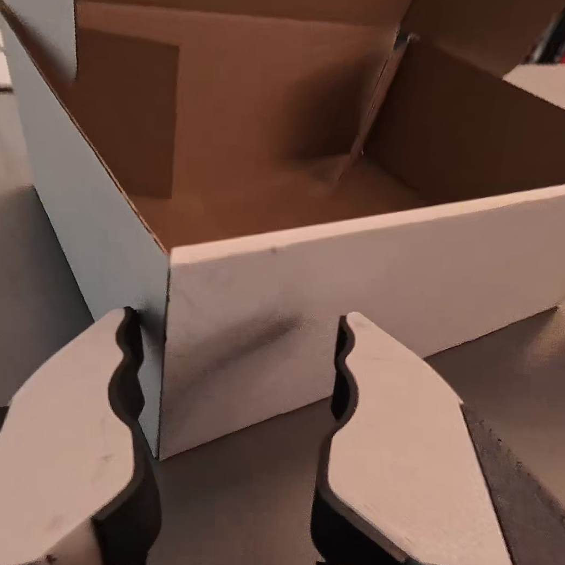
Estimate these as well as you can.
Operator: How far is pixel (338, 82) from where the picture was taken?
a) 398 mm
b) 854 mm
c) 1831 mm
Robot: a) 398 mm
Operator: How far is pixel (198, 143) from where the picture was taken?
a) 167 mm
b) 347 mm
Robot: b) 347 mm
Operator: How far is pixel (160, 365) from where the picture was taken?
a) 68 mm
b) 500 mm
c) 133 mm
d) 257 mm
Robot: c) 133 mm
